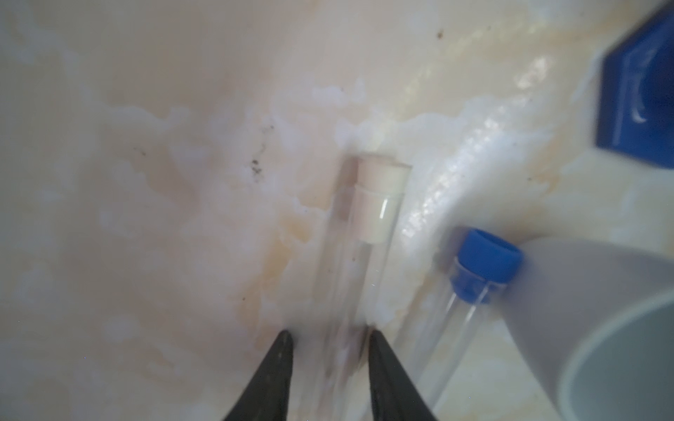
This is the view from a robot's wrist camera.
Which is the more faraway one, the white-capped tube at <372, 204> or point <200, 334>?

Point <200, 334> is further.

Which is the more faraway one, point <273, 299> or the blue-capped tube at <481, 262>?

Point <273, 299> is further.

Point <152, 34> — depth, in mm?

Maybe 66 millimetres.

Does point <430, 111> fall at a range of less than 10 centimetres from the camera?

yes

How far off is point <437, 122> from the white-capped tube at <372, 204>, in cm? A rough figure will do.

Straight line: 3 centimetres.

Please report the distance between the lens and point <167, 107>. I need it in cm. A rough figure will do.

Point <167, 107> sits about 7 centimetres away.

